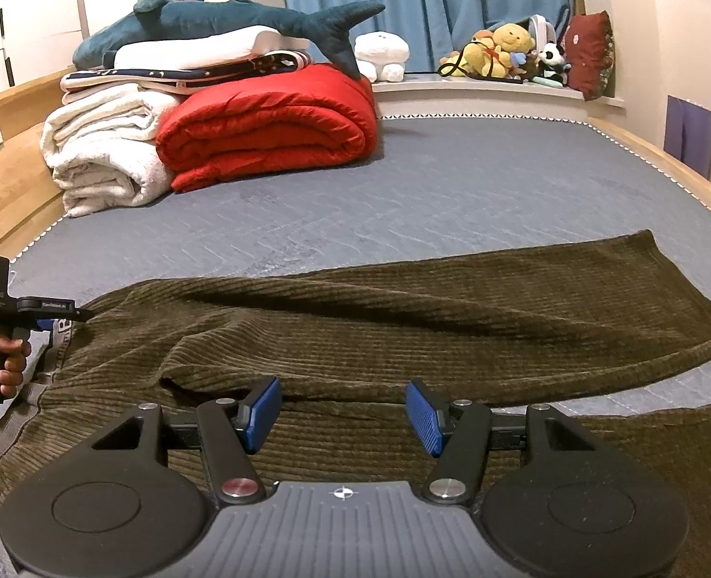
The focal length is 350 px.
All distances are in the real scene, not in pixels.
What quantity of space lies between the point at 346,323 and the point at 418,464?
0.515 feet

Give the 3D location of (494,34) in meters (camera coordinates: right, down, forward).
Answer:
(0.590, -1.083, 1.106)

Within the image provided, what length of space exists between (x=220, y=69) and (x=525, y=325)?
94.7cm

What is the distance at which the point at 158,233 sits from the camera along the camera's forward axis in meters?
0.68

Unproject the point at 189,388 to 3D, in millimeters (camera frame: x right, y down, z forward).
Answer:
(-143, 84, 269)

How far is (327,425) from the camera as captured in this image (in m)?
0.26

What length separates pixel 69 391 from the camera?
0.29 m

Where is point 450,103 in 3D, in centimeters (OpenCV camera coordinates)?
(35.8, -69.9, 115.1)

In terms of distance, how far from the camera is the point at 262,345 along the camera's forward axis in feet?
1.05

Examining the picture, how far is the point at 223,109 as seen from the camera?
0.71 m

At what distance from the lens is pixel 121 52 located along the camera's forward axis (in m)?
0.74

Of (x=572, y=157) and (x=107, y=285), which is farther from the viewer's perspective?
(x=572, y=157)

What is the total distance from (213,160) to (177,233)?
0.958 feet

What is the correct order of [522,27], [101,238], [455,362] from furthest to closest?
[522,27], [101,238], [455,362]

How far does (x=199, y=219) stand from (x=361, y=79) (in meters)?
0.61

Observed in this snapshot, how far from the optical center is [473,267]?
381 millimetres

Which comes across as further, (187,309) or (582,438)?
(187,309)

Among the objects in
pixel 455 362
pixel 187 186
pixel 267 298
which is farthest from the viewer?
pixel 187 186

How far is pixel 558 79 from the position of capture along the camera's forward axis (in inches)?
43.08

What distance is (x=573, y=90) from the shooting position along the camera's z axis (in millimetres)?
1003

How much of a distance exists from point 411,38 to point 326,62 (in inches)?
39.56

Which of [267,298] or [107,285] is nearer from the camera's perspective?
[267,298]

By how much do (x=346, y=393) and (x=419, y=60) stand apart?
187.6 cm
